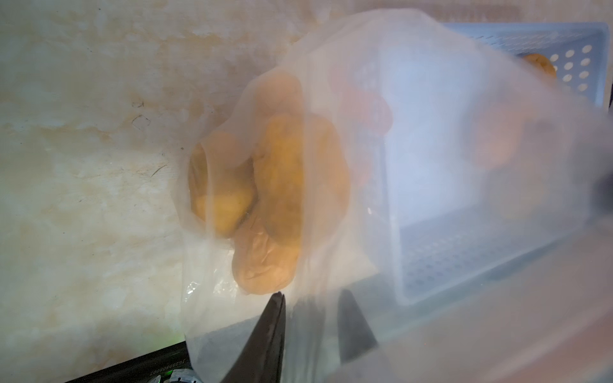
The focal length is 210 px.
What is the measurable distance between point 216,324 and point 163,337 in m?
0.06

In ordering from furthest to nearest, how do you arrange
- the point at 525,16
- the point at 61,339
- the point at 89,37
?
the point at 525,16 > the point at 61,339 > the point at 89,37

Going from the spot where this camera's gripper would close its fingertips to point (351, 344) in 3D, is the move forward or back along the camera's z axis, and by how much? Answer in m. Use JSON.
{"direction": "back", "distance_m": 0.019}

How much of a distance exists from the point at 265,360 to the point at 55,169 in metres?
0.25

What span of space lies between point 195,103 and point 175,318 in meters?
0.22

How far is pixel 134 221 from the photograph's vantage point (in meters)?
0.21

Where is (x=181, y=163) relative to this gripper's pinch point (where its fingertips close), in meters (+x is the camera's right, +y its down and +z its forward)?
(-0.128, -0.069, 0.120)

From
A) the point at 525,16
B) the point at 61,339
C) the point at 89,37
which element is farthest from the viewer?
the point at 525,16

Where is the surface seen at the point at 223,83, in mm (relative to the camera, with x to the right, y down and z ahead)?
(-87, -95, 217)

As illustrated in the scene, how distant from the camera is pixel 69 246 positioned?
197mm

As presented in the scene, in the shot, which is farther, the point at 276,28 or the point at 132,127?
the point at 276,28

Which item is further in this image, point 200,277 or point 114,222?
point 200,277

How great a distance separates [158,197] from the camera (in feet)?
0.70

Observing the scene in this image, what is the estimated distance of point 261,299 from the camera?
26.0 centimetres

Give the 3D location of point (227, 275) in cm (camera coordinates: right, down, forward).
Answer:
(-9.3, 9.8, 24.5)

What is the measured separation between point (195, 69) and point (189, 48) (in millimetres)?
18

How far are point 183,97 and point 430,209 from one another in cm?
32.4

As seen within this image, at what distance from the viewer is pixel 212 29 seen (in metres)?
0.21

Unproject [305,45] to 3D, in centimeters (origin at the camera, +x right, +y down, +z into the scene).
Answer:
(-0.4, -14.4, 23.7)

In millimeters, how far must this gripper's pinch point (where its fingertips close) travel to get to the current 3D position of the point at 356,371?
28

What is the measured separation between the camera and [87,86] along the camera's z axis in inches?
7.29

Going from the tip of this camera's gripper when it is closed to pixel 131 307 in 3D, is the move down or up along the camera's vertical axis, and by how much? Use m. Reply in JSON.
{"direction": "down", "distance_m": 0.068}

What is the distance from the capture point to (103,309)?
0.21 m

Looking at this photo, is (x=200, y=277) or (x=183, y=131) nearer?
(x=183, y=131)

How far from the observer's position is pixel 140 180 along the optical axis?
0.21 m

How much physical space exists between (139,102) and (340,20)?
0.23m

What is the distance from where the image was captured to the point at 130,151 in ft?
0.66
